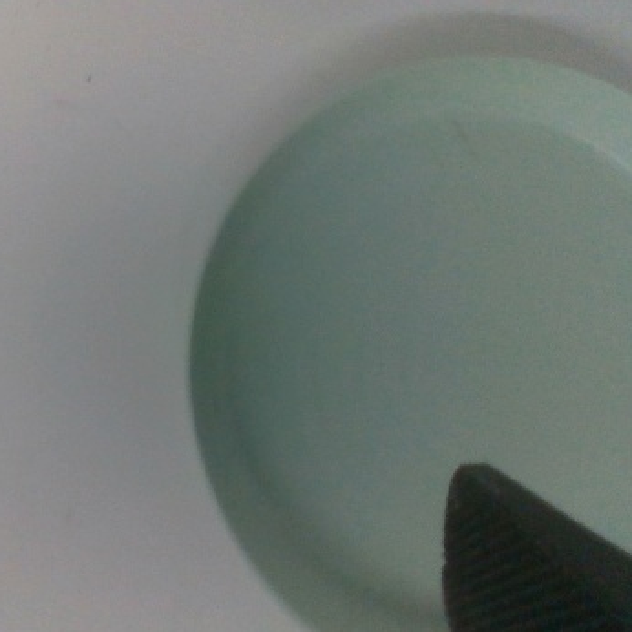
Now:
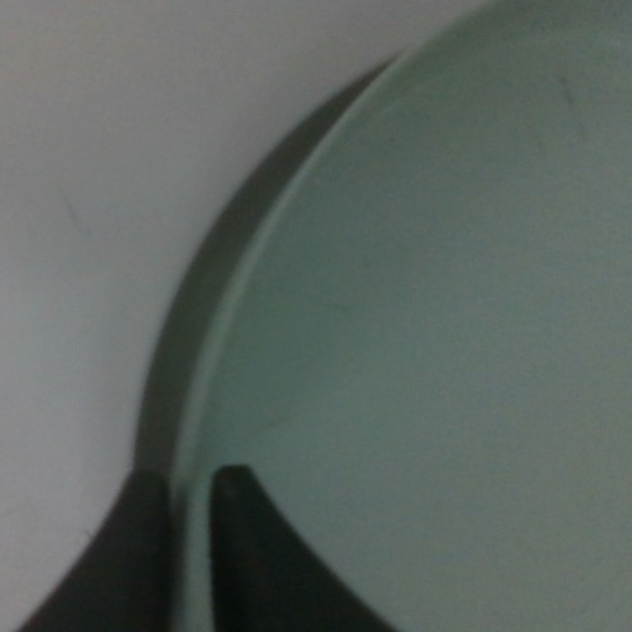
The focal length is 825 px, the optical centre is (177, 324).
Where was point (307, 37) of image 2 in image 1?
out of view
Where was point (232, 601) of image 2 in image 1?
on the gripper
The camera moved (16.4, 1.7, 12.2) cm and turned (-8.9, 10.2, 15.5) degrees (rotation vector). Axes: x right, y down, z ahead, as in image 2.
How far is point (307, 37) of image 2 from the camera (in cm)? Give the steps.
Match in image 1: out of view, so can't triangulate
Estimated depth ≈ 17.6 cm
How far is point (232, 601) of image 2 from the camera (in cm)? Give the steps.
Match in image 1: it moves with the camera, so can't triangulate
Estimated depth ≈ 9.6 cm
